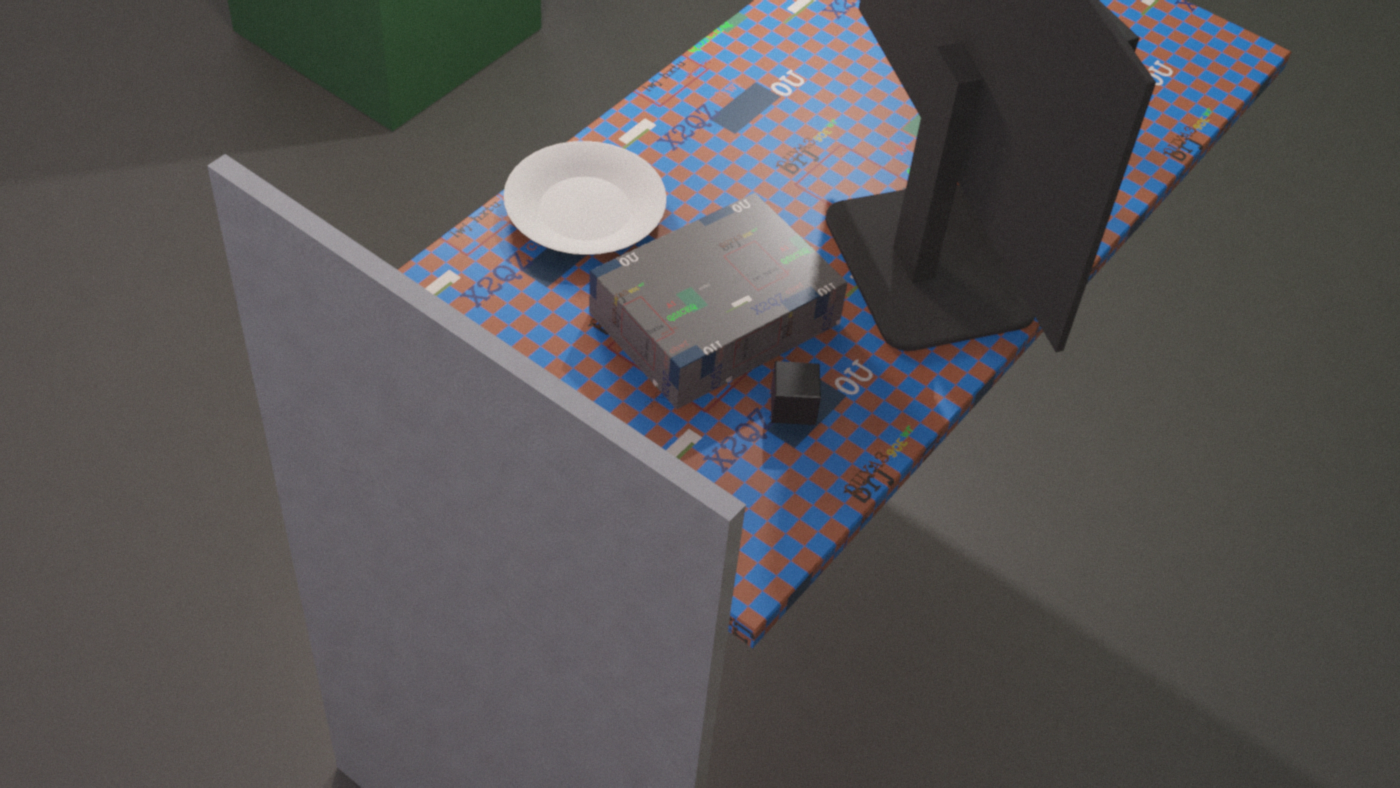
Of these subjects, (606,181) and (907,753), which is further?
(907,753)

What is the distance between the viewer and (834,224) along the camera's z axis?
6.018 ft

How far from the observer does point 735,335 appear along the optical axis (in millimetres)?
1651

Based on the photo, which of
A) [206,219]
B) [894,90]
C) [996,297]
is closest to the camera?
[996,297]

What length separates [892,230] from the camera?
6.017 ft

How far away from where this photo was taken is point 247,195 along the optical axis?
1446 mm

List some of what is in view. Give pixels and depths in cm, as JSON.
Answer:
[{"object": "monitor", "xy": [1016, 157], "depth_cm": 155.1}, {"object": "cube", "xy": [795, 393], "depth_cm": 163.4}]

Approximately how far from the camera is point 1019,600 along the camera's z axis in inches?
100.51

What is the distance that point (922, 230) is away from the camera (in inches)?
68.11

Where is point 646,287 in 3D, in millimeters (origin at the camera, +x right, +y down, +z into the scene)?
(-53, -106, 1684)

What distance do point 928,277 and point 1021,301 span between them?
0.328ft

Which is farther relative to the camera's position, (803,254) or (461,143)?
(461,143)

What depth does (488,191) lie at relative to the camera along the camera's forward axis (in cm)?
304.1

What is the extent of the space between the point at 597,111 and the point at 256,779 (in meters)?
1.445

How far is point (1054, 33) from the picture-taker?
143.6 cm

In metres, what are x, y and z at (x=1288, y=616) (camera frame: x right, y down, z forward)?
(0.888, 0.336, 2.565)

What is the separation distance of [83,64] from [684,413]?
2.007 metres

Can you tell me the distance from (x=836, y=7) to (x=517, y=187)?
1.692ft
